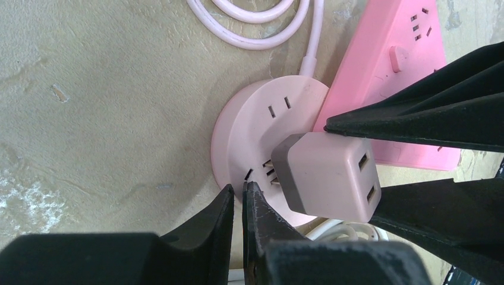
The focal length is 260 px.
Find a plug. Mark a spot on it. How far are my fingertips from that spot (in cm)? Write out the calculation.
Where the fingertips would meet: at (242, 186), depth ≈ 14.8 cm
Plug: at (323, 161), depth ≈ 11.2 cm
Forward = object depth − fingertip depth = 11.2 − 14.8 = -3.6 cm
Right of the fingertips ≈ 3.7 cm
Down from the fingertips ≈ -1.7 cm
Distance = √(forward² + right² + down²) = √((-3.6)² + 3.7² + (-1.7)²) = 5.4 cm
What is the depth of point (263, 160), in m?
0.153
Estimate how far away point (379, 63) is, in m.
0.151
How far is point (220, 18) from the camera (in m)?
0.164
